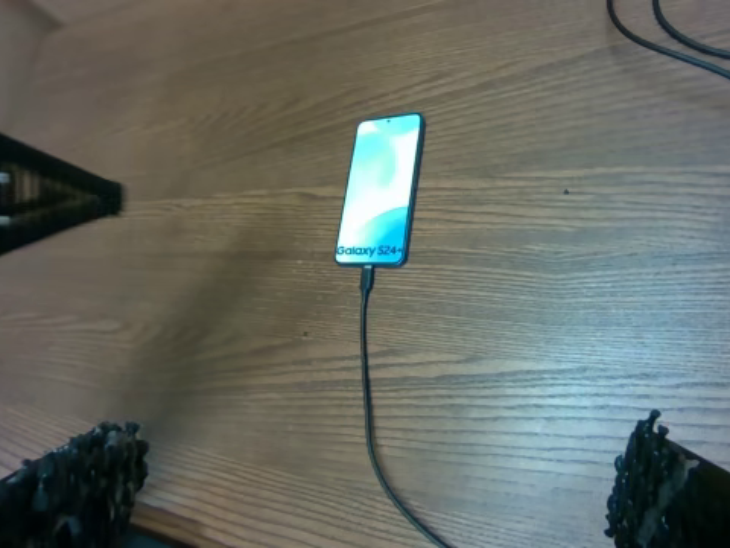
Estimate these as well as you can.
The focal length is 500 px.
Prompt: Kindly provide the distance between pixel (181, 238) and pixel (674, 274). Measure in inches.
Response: 20.6

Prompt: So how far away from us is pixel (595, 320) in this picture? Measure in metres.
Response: 0.366

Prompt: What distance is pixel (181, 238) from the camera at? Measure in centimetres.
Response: 61.1

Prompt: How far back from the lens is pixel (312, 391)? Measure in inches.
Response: 18.2

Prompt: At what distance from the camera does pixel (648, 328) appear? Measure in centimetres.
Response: 34.7

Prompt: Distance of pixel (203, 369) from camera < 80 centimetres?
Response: Yes

